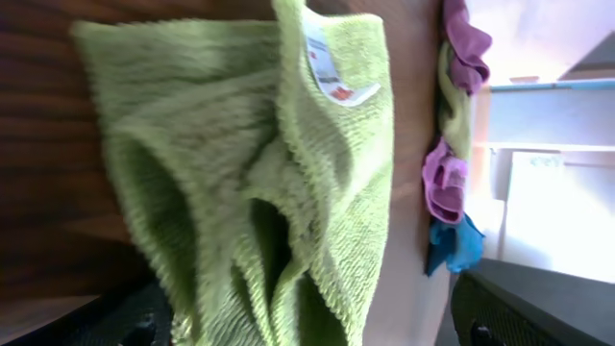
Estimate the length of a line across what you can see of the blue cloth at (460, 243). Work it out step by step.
Physical span ≈ 8.0 cm
Edge pixels: (430, 246), (481, 241)
Span in the image = √((481 - 430)² + (246 - 241)²) = 51 px
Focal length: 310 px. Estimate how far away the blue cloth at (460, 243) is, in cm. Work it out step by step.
Distance = focal length · physical span / span in the image = 310 · 8.0 / 51 = 48.6 cm
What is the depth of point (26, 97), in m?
0.067
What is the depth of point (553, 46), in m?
1.005
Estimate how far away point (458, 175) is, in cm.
54.8
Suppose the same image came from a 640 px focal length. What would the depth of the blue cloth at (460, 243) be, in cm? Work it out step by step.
Distance = focal length · physical span / span in the image = 640 · 8.0 / 51 = 100.4 cm
